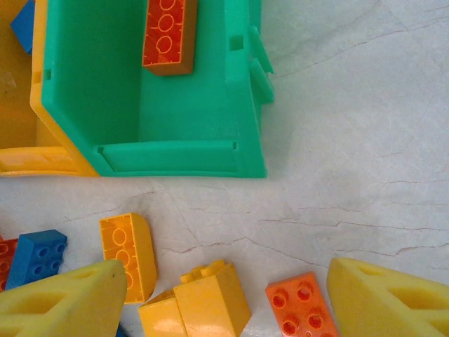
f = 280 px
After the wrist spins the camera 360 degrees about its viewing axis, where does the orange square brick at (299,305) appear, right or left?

right

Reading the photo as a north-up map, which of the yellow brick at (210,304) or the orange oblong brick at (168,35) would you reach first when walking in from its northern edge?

the orange oblong brick

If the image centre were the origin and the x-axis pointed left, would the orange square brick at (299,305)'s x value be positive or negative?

negative

